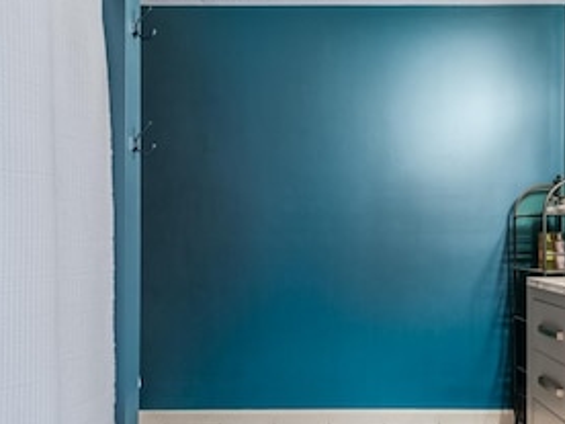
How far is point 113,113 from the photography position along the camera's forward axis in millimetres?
1832

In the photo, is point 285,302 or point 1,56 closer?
point 1,56

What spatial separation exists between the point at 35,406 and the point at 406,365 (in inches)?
85.0

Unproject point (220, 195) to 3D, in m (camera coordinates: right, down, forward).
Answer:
(-0.33, -0.09, 3.10)

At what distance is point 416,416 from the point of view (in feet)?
9.70

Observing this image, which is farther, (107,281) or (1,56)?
(107,281)

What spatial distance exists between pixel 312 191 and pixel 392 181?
1.42 feet

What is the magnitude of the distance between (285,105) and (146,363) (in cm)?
158

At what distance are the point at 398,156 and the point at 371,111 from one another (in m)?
0.28

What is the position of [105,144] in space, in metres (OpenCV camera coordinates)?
(-0.51, -0.19, 1.69)

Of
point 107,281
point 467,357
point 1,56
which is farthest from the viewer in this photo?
point 467,357

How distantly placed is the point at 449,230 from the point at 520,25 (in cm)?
117

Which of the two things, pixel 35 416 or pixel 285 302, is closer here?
pixel 35 416

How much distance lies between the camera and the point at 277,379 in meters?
3.04

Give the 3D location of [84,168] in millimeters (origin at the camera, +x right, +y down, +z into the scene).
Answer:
(-520, -112, 1553)

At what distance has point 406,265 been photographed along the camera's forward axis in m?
3.02

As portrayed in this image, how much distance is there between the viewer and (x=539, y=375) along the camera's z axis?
2.18 m

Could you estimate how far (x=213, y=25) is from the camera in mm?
3119

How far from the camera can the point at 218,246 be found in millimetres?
3096

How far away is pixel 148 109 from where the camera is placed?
3.13 metres

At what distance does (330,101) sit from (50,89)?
1922 mm

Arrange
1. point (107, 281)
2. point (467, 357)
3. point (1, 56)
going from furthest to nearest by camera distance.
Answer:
1. point (467, 357)
2. point (107, 281)
3. point (1, 56)

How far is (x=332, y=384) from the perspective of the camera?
119 inches
